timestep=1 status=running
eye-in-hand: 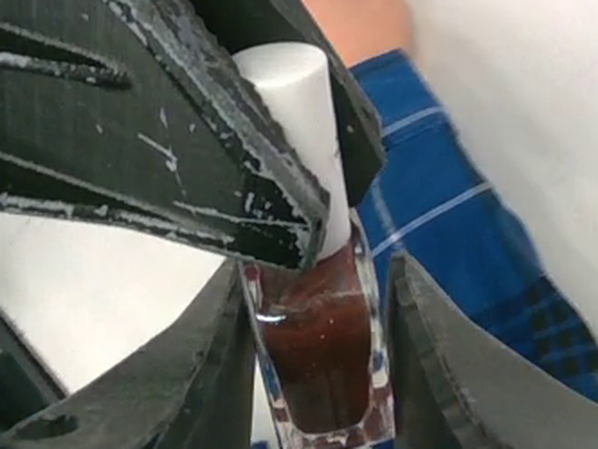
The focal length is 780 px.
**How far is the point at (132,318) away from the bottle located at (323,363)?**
Estimated: 32.2 centimeters.

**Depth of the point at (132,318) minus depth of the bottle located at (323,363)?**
The point at (132,318) sits 30.7 centimeters further back.

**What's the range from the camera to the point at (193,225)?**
I'd say 11.3 centimeters.

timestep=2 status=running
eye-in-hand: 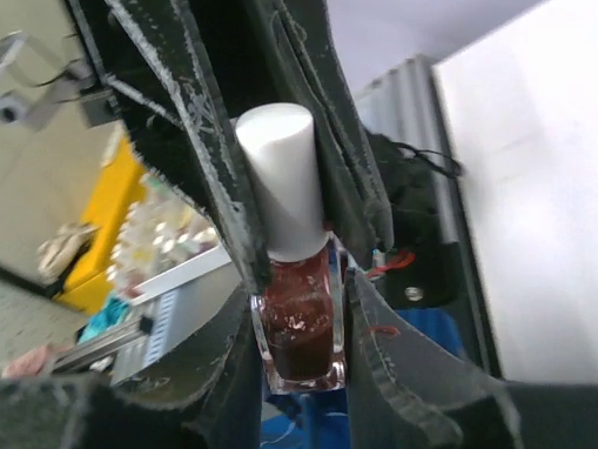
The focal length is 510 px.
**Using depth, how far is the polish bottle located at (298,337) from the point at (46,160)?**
roughly 286.0 centimeters

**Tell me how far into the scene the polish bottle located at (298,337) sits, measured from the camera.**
Approximately 11.1 centimeters.

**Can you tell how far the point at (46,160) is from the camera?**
The depth is 263.4 centimeters.

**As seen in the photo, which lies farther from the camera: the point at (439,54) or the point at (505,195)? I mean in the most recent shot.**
The farther one is the point at (439,54).

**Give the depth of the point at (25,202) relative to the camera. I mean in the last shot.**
247.5 centimeters, roughly.

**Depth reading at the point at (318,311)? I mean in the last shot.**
I'd estimate 10.8 centimeters.

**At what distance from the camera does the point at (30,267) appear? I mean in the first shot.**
About 47.9 centimeters from the camera.

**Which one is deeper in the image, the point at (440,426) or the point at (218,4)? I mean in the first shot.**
The point at (218,4) is farther.

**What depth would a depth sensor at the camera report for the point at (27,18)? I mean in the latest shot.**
I'd say 274.8 centimeters.

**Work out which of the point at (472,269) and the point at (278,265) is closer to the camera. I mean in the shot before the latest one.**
The point at (278,265) is nearer the lens.

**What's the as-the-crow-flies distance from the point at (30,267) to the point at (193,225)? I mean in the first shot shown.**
About 39.5 centimeters apart.

